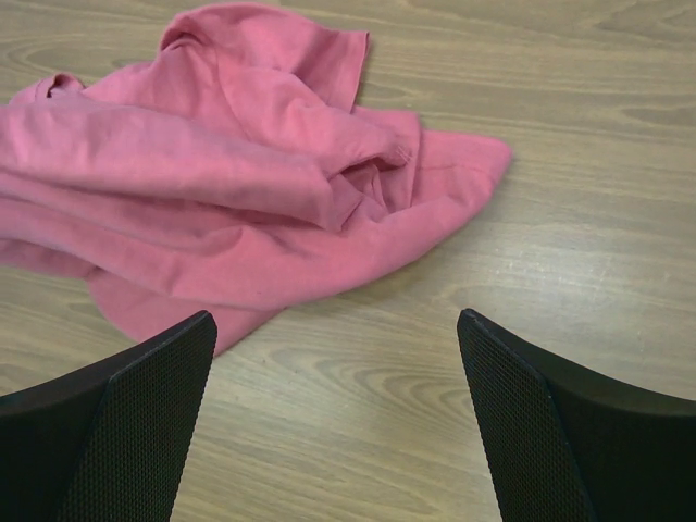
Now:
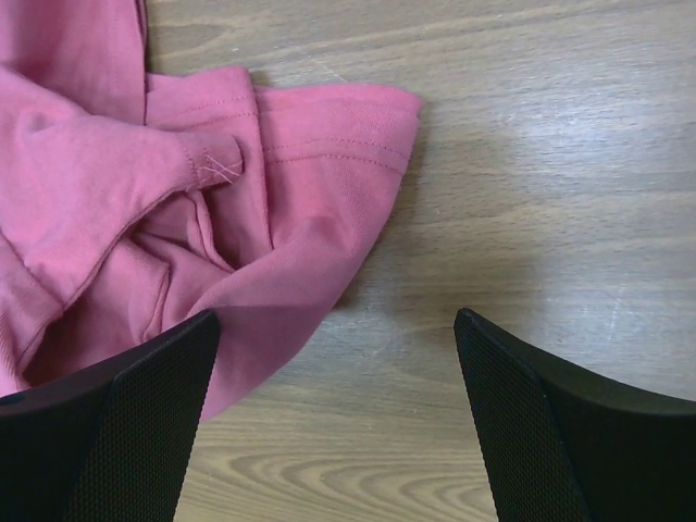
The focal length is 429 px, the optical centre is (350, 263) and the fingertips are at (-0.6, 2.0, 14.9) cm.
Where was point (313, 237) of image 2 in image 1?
[449, 199]
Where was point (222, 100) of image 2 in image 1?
[402, 126]
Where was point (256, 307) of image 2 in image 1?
[410, 227]
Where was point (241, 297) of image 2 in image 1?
[402, 223]
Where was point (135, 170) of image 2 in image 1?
[362, 139]
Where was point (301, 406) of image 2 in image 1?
[385, 325]
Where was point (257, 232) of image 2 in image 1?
[401, 200]
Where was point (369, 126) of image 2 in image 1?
[485, 156]
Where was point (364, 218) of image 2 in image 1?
[477, 198]
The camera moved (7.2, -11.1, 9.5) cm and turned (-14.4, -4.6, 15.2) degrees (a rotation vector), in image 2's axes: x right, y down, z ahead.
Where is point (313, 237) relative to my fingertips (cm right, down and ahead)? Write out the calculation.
Same point in image 1: (449, 199)
Lens distortion: small
Corrected for the turn = (449, 199) rotated by (14.4, 4.6, -15.2) degrees = (458, 48)
Disparity in y = 48 - 237 = -189 px
Pixels from centre = 48 - 263 = -215 px
Depth = (focal length * move down - pixels from centre * move ahead) / disparity = (429 * (-11.1) - (-215) * 9.5) / (-189) = (-4761.9 - (-2042.5)) / (-189) = -2719.4 / (-189) = 14.4 cm
Right of the camera = (x - centre x) * depth / focal length = (313 - 350) * 14.4 / 429 = -1.2 cm
Down from the camera = (y - centre y) * depth / focal length = (237 - 263) * 14.4 / 429 = -0.9 cm
From the fingertips = (right, down, depth) - fingertips = (-1.2, -0.9, 14.4) - (-0.6, 2.0, 14.9) = (-0.6, -2.9, -0.5) cm
If I closed now, would that point be between the fingertips? no
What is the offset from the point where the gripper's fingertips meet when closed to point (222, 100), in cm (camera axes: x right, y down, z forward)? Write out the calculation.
Same point in image 1: (402, 126)
Lens distortion: small
Corrected for the turn = (402, 126) rotated by (14.4, 4.6, -15.2) degrees = (387, -23)
Disparity in x = 387 - 222 = 165 px
Pixels from centre = 387 - 350 = 37 px
Depth = (focal length * move right - pixels from centre * move ahead) / disparity = (429 * 7.2 - 37 * 9.5) / 165 = (3088.8 - 351.5) / 165 = 2737.3 / 165 = 16.6 cm
Right of the camera = (x - centre x) * depth / focal length = (222 - 350) * 16.6 / 429 = -5.0 cm
Down from the camera = (y - centre y) * depth / focal length = (100 - 263) * 16.6 / 429 = -6.3 cm
From the fingertips = (right, down, depth) - fingertips = (-5.0, -6.3, 16.6) - (-0.6, 2.0, 14.9) = (-4.4, -8.3, 1.7) cm
If I closed now, would that point be between the fingertips? no
